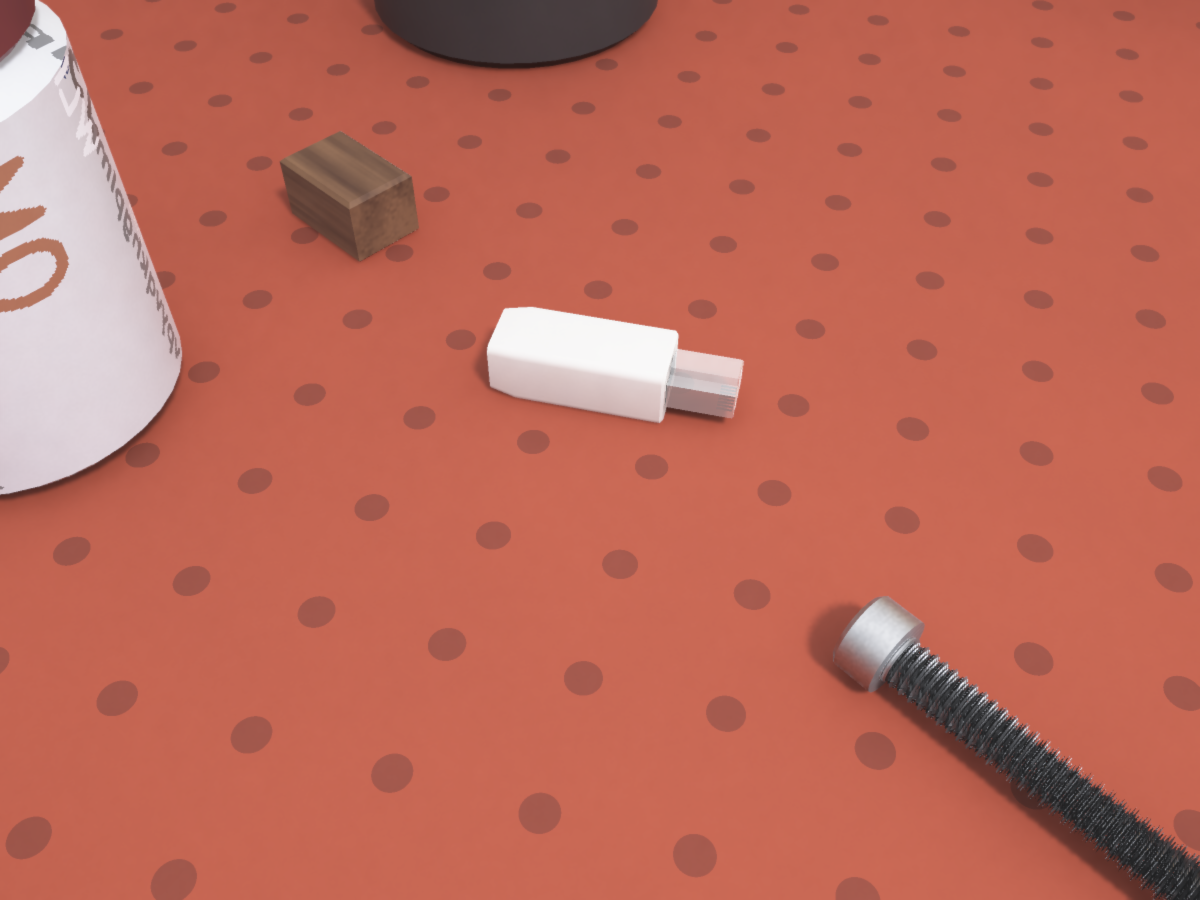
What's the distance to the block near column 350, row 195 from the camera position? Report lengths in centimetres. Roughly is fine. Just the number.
27
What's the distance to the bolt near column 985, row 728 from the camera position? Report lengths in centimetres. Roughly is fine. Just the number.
18
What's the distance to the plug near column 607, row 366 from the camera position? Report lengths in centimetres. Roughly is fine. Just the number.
23
